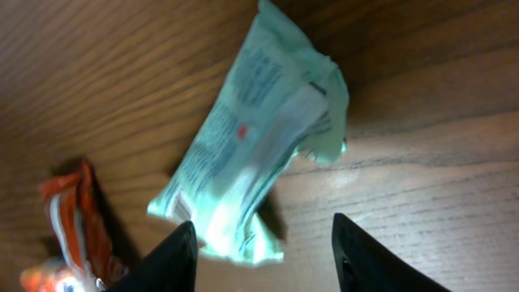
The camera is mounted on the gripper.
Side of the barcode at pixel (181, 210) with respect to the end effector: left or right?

Left.

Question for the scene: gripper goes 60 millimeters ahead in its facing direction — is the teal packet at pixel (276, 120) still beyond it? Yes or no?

No.

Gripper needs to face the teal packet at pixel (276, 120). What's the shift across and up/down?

Right by 8 millimeters, up by 38 millimeters.

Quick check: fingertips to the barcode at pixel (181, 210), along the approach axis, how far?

32 millimeters.

